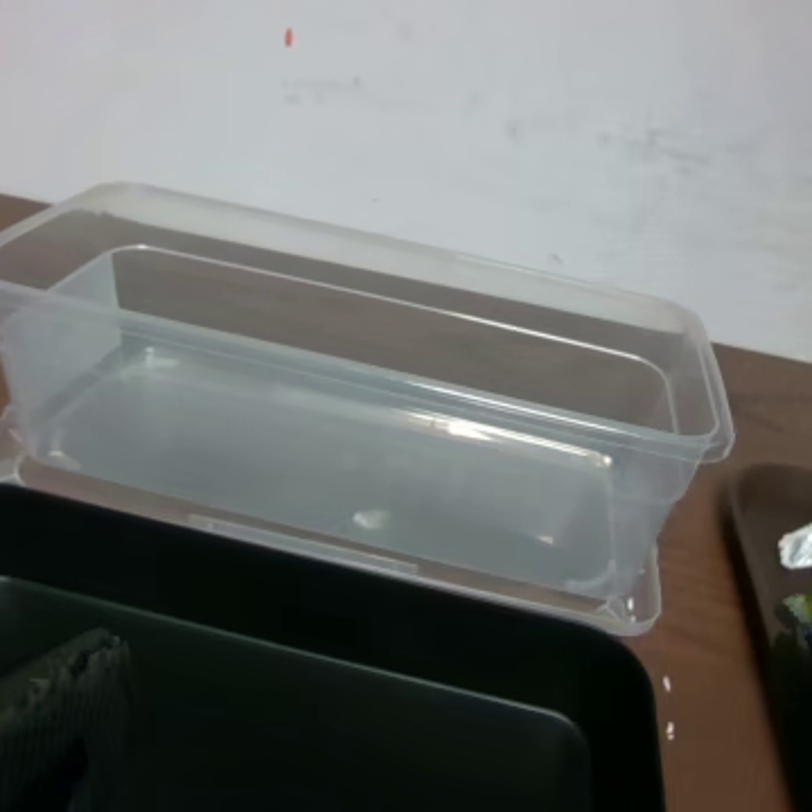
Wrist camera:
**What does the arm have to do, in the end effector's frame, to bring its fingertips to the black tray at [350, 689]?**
1.4 inches to the left, 5.7 inches down and 5.1 inches forward.

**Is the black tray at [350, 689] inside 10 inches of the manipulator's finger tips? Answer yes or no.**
Yes.

